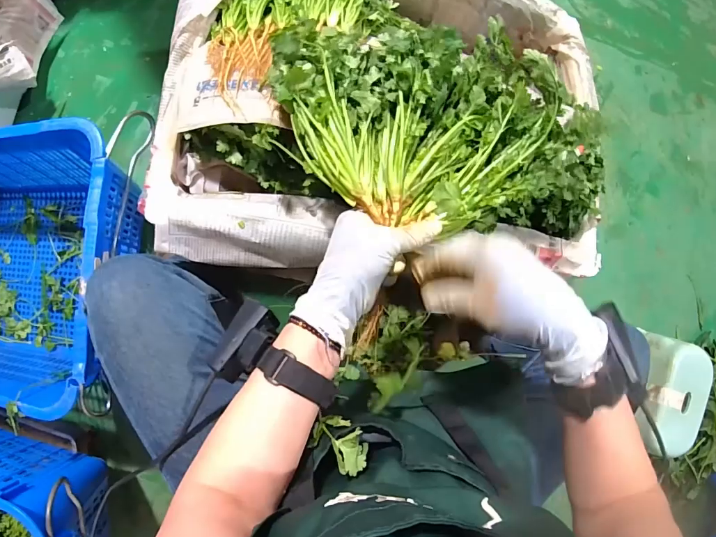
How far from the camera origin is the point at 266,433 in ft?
0.964

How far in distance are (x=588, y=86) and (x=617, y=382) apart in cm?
48.7

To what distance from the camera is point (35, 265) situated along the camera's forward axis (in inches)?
28.76

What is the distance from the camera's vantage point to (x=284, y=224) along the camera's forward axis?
48.0cm

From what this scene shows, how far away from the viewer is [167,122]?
1.556 feet

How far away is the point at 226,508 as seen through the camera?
9.88 inches

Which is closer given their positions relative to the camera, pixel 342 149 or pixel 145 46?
pixel 342 149

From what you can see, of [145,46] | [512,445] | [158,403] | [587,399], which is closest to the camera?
[587,399]

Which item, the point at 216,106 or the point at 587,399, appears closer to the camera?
the point at 587,399

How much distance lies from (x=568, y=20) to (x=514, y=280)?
56.1 cm

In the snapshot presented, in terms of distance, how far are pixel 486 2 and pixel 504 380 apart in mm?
570

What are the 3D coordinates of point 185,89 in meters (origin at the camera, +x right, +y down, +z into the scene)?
(-0.196, -0.217, 0.445)

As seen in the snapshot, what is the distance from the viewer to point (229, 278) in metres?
0.656

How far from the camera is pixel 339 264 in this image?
347 mm

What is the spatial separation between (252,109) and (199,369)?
273 mm

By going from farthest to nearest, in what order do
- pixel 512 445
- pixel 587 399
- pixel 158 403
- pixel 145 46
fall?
1. pixel 145 46
2. pixel 512 445
3. pixel 158 403
4. pixel 587 399

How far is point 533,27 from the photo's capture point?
58.2cm

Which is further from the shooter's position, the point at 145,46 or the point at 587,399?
the point at 145,46

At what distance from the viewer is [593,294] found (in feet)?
2.888

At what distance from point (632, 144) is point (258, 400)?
42.77 inches

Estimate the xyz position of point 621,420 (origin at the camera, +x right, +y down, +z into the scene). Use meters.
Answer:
(0.205, 0.108, 0.269)

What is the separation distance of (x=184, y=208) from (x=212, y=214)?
3.6 cm

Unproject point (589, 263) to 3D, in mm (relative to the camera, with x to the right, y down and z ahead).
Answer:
(316, -15, 527)
